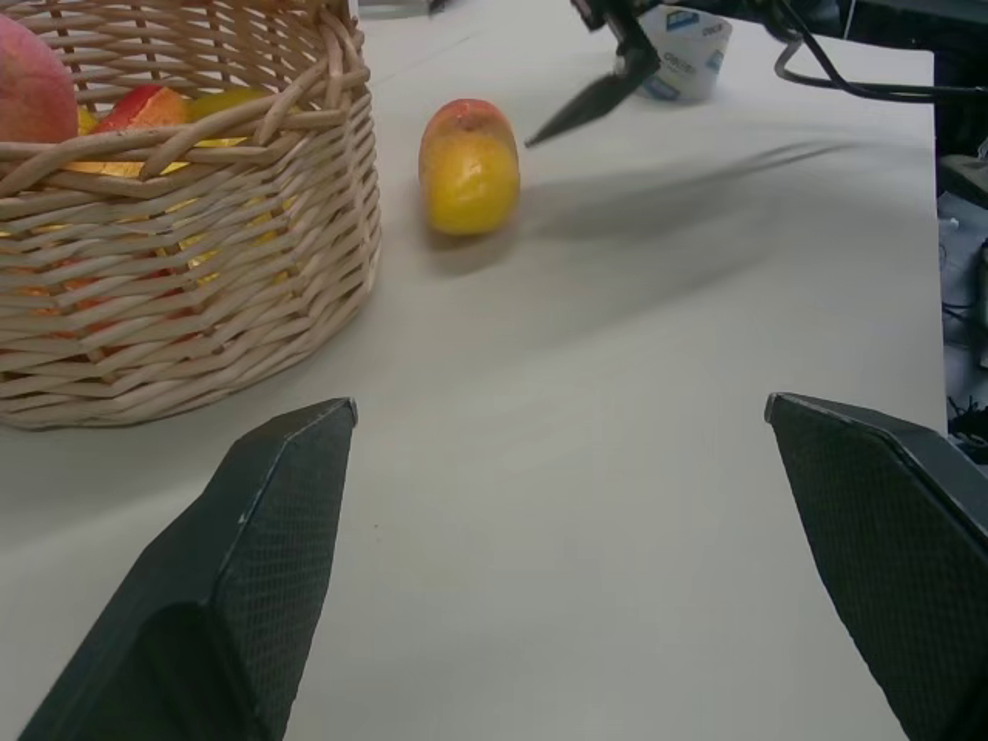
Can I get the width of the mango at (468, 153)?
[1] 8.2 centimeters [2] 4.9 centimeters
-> [2] 4.9 centimeters
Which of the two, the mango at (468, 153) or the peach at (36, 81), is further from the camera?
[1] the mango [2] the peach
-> [1] the mango
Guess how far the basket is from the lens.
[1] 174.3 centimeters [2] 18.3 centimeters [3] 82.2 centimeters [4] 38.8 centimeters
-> [2] 18.3 centimeters
